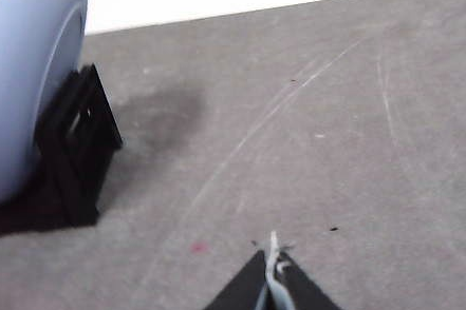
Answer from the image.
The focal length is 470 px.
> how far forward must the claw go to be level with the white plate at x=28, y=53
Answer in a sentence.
The remaining forward travel before the fingers are even with the white plate at x=28, y=53 is 156 millimeters.
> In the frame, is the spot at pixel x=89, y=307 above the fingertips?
No.
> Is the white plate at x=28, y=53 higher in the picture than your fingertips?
Yes.
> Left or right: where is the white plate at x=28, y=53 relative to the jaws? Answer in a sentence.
Aligning the TCP with the white plate at x=28, y=53 requires a shift to the left.
